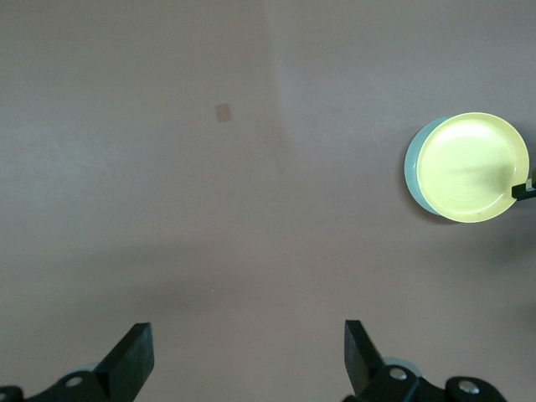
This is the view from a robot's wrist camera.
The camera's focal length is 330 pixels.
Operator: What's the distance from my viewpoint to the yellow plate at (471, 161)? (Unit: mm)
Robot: Approximately 565 mm
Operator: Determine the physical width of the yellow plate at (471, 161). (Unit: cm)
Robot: Approximately 17.6 cm
